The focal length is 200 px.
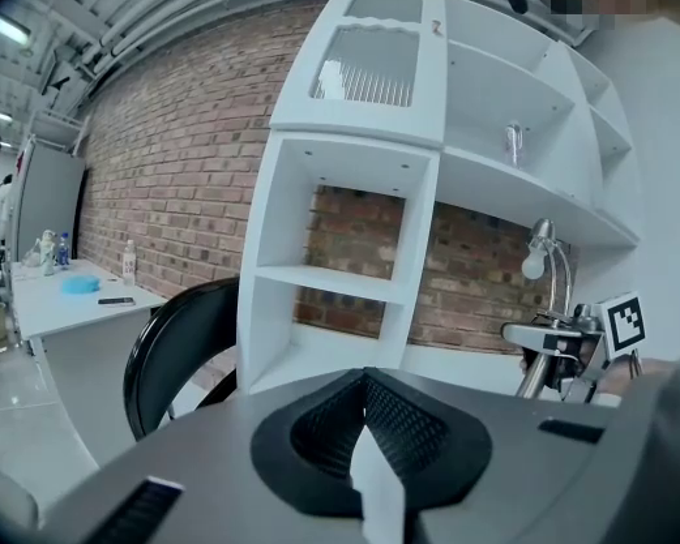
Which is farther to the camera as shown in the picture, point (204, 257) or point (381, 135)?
point (204, 257)

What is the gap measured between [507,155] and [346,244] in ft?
1.666

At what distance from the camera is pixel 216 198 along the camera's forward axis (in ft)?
2.145

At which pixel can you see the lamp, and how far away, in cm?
[534, 266], 29.2 cm

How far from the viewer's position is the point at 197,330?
26.9 cm

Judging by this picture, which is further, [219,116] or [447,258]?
[219,116]

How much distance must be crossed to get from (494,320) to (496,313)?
0.024m

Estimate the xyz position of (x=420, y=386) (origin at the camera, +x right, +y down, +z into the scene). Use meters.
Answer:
(0.039, 0.057, 0.085)

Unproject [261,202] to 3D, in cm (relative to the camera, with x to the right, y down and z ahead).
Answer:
(-13.2, -11.5, 31.0)

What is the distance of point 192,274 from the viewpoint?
27.14 inches

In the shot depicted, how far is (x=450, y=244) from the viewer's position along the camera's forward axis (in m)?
0.553

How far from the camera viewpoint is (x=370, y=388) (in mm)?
96

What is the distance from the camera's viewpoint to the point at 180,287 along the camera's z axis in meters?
0.703

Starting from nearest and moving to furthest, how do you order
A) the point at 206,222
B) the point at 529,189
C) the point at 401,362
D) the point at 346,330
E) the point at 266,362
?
the point at 529,189, the point at 266,362, the point at 401,362, the point at 346,330, the point at 206,222

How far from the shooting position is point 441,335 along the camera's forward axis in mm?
578

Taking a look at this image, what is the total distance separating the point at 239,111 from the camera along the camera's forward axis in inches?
24.41

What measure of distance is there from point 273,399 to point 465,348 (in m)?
0.699

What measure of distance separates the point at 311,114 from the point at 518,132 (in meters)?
0.517
